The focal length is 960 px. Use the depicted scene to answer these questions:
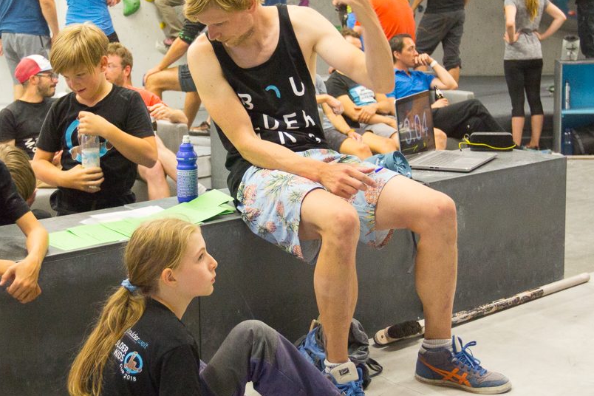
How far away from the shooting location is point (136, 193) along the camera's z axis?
4569 millimetres

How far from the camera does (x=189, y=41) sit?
22.4 feet

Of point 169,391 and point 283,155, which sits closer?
point 169,391

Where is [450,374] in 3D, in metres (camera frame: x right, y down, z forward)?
(0.48, 0.55, 3.05)

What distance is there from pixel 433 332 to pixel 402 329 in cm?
44

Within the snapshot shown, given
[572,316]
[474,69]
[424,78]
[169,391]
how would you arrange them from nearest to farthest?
[169,391] → [572,316] → [424,78] → [474,69]

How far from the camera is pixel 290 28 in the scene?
313 cm

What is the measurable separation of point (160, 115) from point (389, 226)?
7.81 feet

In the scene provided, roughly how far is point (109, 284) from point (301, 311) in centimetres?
81

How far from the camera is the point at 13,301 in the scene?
2683 millimetres

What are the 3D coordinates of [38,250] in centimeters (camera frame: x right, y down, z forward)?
(-73, 15, 269)

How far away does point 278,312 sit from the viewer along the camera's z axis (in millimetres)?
3348

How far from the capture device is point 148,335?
7.29ft

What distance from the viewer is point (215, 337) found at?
3.17 m

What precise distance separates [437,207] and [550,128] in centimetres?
639

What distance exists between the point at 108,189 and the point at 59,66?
56cm

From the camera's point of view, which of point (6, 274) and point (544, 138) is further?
point (544, 138)

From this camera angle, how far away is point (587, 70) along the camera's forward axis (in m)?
8.31

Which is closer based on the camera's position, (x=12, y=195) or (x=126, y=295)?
(x=126, y=295)

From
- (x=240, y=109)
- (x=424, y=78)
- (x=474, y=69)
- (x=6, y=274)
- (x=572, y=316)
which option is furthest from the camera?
(x=474, y=69)

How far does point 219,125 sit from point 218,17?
1.22 ft

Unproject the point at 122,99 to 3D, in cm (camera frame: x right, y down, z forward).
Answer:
(-68, -39, 371)

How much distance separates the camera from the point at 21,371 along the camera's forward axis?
2727 millimetres
